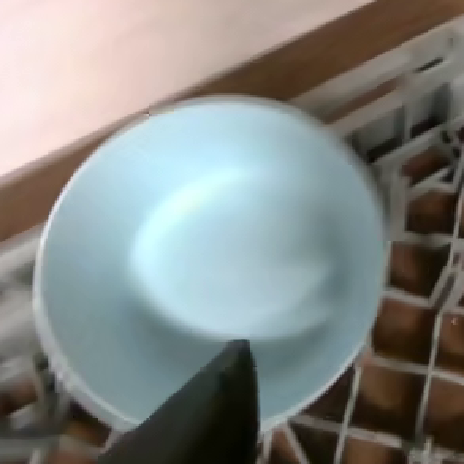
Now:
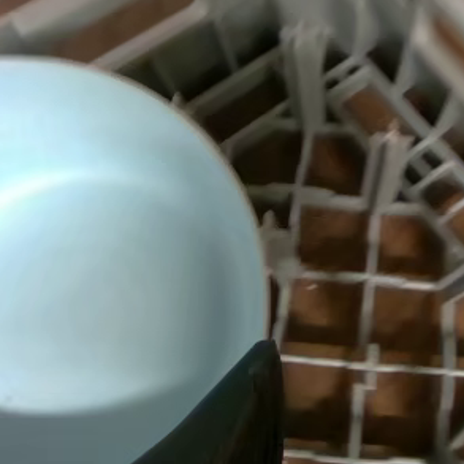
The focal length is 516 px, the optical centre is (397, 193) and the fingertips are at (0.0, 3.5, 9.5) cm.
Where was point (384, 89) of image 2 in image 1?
out of view
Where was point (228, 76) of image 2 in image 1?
[402, 145]
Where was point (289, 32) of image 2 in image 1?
[455, 115]
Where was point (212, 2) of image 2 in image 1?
[410, 92]
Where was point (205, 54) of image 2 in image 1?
[393, 128]
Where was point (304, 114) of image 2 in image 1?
[462, 181]
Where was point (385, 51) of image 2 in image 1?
out of view
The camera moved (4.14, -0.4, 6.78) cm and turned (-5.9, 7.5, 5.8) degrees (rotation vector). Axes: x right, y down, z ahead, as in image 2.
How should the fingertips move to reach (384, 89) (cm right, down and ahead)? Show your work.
Match in image 1: out of view, so can't triangulate
Estimated depth ~ 27.5 cm
Right of the camera = (x - centre x) * depth / focal length = (384 - 397) * 27.5 / 516 = -0.7 cm
Down from the camera = (y - centre y) * depth / focal length = (89 - 193) * 27.5 / 516 = -5.5 cm
Offset = (right, down, depth) - fingertips = (-0.7, -5.5, 27.5) - (0.0, 3.5, 9.5) = (-0.7, -9.0, 18.0) cm
Between the fingers? no
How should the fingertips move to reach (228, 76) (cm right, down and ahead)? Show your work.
Match in image 1: (402, 145)
Lens distortion: small
With the camera's turn undone = (402, 145) rotated by (5.9, -7.5, -5.8) degrees = (326, 93)
Shift in x = 326 - 228 = 98 px
Pixels from centre = 326 - 397 = -71 px
Depth = (focal length * move right - pixels from centre * move ahead) / shift = (516 * 4.14 - (-71) * 6.78) / 98 = (2136.24 - (-481.38)) / 98 = 2617.62 / 98 = 26.7 cm
Right of the camera = (x - centre x) * depth / focal length = (228 - 397) * 26.7 / 516 = -8.7 cm
Down from the camera = (y - centre y) * depth / focal length = (76 - 193) * 26.7 / 516 = -6.1 cm
Offset = (right, down, depth) - fingertips = (-8.7, -6.1, 26.7) - (0.0, 3.5, 9.5) = (-8.7, -9.6, 17.2) cm
Between the fingers? no
